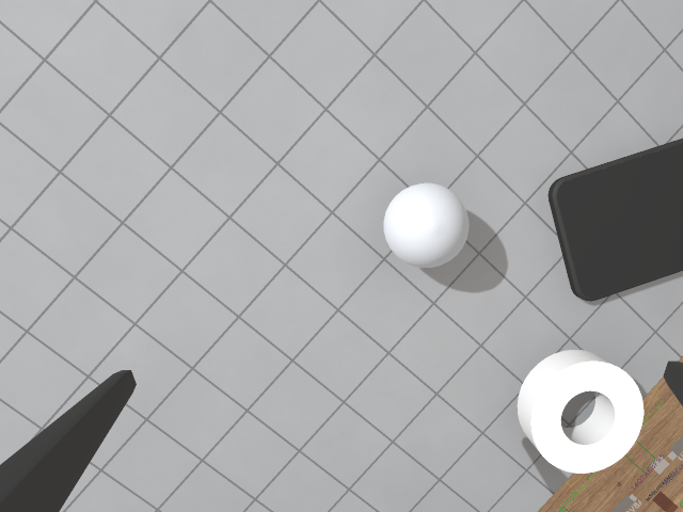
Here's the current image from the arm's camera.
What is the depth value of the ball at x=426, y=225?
19.5 cm

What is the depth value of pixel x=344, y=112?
23.1 cm

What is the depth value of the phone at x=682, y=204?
22.8 cm

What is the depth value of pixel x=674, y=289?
24.2 cm

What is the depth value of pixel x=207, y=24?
22.6 cm

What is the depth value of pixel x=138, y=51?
22.8 cm

